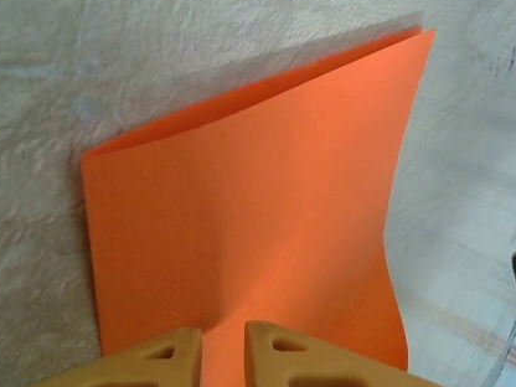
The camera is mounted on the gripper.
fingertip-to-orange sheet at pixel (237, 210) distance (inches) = 1.1
